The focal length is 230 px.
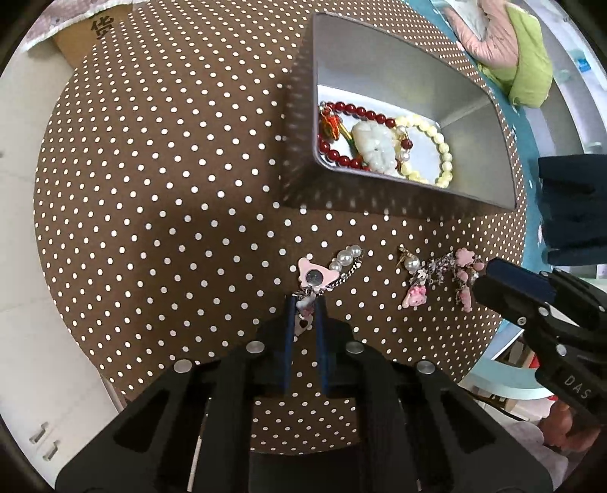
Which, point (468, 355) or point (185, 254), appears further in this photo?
point (468, 355)

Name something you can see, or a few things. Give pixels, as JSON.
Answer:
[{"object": "pink butterfly bracelet", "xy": [316, 276]}]

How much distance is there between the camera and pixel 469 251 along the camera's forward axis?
159 millimetres

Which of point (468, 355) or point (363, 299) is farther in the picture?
point (468, 355)

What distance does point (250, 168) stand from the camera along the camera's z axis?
0.401ft

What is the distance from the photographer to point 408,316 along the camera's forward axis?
0.479 ft

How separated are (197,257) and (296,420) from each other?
0.123 meters

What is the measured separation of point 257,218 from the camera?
12.3 cm

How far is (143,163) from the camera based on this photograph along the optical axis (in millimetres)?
106

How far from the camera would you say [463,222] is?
6.40 inches

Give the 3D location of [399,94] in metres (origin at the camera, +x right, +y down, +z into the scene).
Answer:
(0.077, -0.121, 0.146)

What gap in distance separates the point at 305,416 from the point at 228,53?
25.9 centimetres

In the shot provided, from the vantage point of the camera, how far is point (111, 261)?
0.100m

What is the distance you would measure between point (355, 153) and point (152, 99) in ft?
0.464

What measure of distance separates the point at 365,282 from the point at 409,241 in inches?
1.70

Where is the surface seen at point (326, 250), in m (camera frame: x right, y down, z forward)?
(0.013, 0.003, 0.132)

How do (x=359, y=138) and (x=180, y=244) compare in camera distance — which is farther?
(x=359, y=138)

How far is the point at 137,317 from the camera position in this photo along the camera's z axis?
0.339 ft
